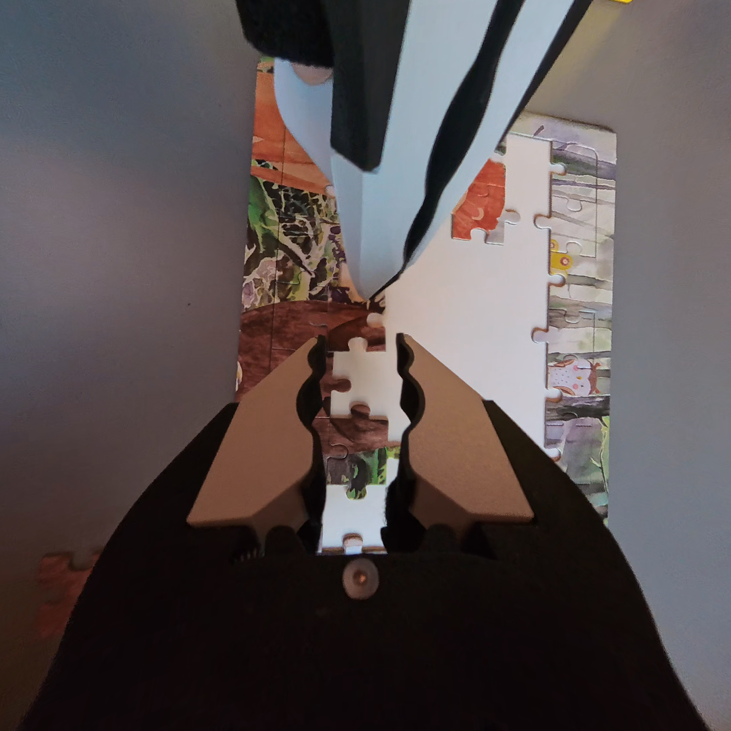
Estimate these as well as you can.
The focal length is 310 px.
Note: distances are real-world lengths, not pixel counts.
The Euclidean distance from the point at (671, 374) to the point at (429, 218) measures 204 mm.
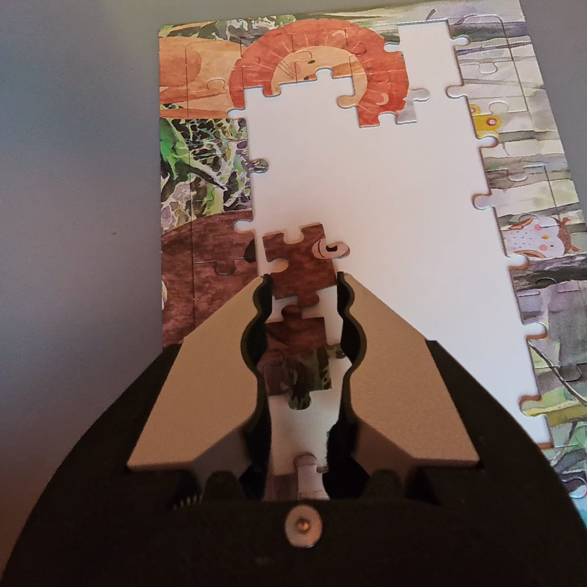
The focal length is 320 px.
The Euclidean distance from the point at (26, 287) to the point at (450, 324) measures 210 mm.
